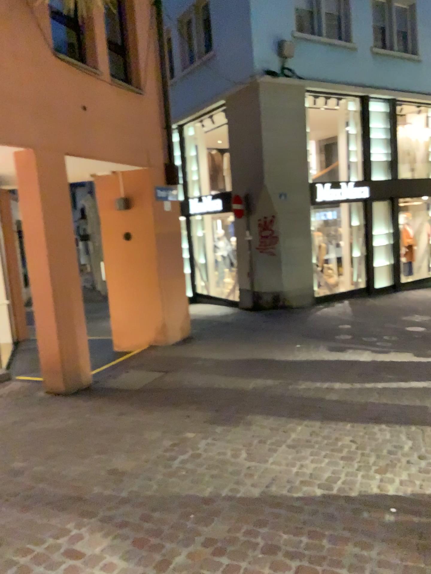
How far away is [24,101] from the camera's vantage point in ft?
15.4

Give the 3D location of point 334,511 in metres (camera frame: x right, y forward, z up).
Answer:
(0.67, 2.67, -1.28)

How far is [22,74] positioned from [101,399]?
330cm

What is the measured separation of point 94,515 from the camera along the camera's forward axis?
2.71 meters

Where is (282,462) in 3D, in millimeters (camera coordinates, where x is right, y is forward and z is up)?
(472, 3316, -1254)

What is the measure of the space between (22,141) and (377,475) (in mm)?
4211

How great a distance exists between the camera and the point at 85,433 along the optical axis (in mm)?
3961

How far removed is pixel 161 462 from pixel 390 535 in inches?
62.0

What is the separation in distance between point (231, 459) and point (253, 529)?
2.76ft

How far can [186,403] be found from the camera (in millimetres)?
4648

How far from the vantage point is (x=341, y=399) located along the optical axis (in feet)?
15.0

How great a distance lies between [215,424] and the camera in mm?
4086

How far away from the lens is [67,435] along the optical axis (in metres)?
3.92

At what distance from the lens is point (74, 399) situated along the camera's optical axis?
4.86 m

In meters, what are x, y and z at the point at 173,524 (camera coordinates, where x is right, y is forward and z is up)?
(-0.23, 2.61, -1.33)

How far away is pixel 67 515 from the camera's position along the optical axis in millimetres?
2717
